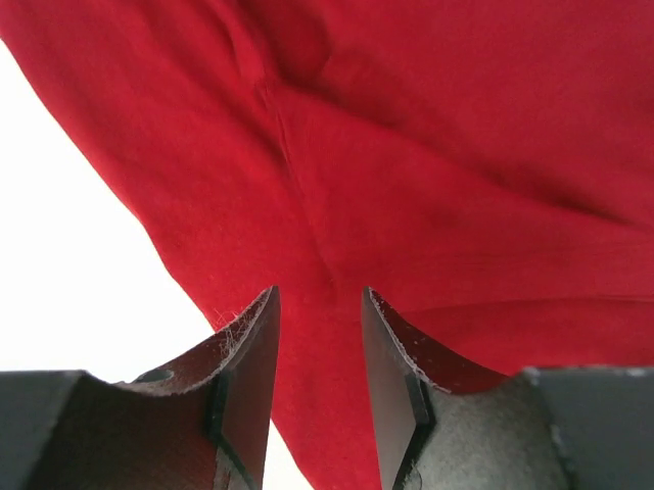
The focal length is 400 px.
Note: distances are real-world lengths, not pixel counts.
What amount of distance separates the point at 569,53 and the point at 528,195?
0.059 metres

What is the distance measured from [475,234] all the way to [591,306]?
65mm

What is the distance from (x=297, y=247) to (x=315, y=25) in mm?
95

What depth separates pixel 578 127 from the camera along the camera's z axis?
0.170m

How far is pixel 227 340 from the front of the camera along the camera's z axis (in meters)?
0.097

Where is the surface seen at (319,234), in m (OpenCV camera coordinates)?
(-0.003, -0.005, 0.182)

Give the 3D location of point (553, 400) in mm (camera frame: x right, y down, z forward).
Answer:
(19, 13, 33)

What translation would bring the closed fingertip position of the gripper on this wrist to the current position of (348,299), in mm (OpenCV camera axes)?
(13, 5, 40)

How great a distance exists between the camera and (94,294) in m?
0.202

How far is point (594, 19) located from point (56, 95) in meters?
0.226

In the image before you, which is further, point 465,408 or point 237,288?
point 237,288

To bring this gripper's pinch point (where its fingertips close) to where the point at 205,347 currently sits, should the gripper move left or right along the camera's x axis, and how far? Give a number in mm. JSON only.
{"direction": "left", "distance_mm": 26}

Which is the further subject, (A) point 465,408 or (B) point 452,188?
(B) point 452,188

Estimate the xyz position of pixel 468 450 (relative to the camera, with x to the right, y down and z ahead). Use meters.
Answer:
(0.018, 0.026, 0.050)

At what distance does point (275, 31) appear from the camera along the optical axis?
0.542 ft

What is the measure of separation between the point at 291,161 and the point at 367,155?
0.109ft

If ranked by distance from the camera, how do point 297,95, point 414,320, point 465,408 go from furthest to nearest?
point 414,320, point 297,95, point 465,408

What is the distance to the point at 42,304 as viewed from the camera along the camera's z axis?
204 mm

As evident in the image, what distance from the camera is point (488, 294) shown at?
7.30 inches

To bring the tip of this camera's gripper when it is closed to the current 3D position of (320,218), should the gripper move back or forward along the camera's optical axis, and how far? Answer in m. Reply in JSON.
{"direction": "forward", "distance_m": 0.032}

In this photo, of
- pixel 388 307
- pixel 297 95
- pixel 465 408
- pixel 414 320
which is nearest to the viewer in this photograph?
pixel 465 408

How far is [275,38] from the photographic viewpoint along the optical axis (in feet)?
0.544

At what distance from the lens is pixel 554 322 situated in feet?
0.612

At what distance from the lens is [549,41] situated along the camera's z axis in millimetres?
161

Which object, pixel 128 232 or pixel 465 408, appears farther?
pixel 128 232

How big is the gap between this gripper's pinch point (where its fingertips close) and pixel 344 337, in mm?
52

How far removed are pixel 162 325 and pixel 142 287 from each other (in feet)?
0.073
